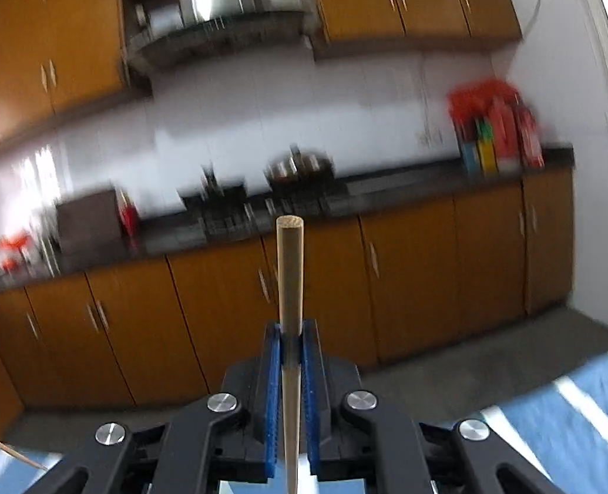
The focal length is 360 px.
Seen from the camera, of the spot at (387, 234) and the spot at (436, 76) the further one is the spot at (436, 76).
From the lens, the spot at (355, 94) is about 1.76m away.
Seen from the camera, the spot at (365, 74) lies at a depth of 1.75m.
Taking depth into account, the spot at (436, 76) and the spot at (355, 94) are 0.50m apart.
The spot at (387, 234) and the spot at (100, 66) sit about 1.42m from each other.
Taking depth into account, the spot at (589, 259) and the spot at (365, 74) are 1.50m apart.
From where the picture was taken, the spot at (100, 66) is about 1.27m away.
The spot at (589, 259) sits 1.38m from the camera.
